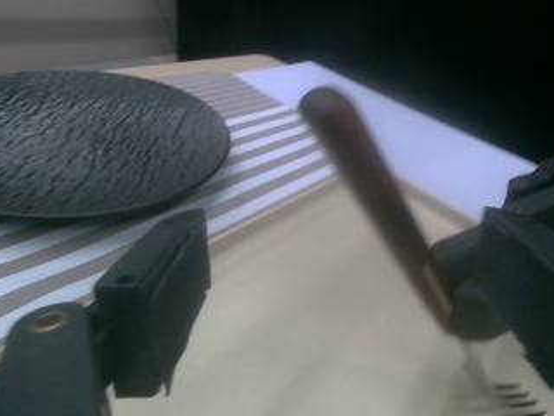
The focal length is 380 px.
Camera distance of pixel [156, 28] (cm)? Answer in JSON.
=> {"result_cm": 155.5}
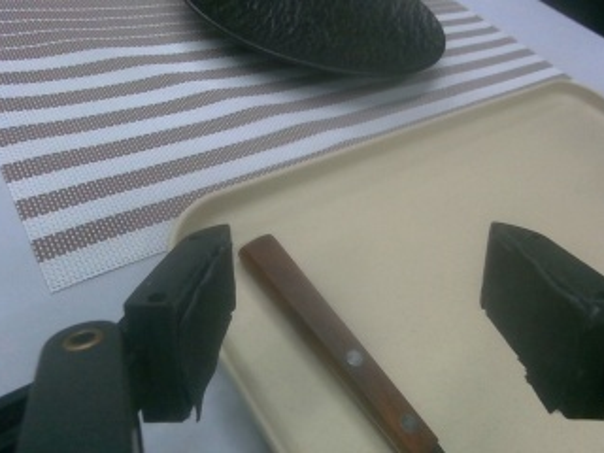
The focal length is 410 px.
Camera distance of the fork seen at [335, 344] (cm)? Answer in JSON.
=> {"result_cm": 14.7}
